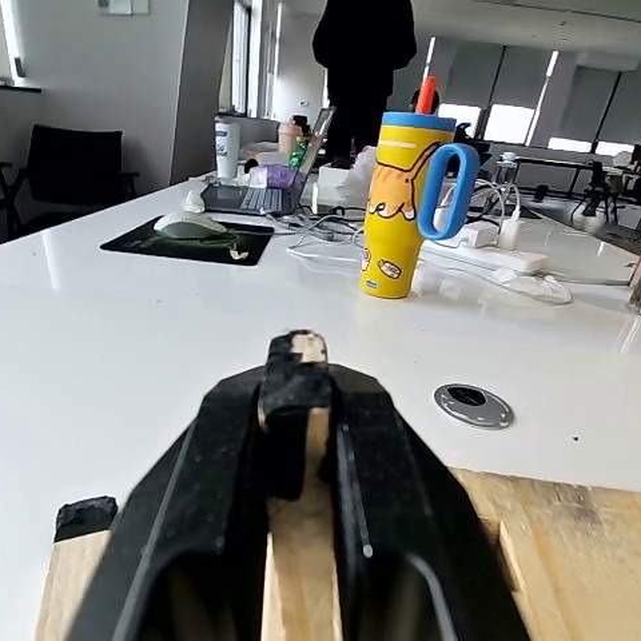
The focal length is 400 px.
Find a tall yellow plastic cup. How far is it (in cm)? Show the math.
Location: (414, 150)
Edge pixels: (368, 199), (465, 217)
Span in the image = √((465 - 368)² + (217 - 199)²) = 99 px
Actual span ≈ 10.9 cm
Depth = focal length · actual span / span in the image = 400 · 10.9 / 99 = 44.0 cm
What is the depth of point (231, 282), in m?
0.499
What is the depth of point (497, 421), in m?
0.277
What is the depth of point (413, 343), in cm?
37.9
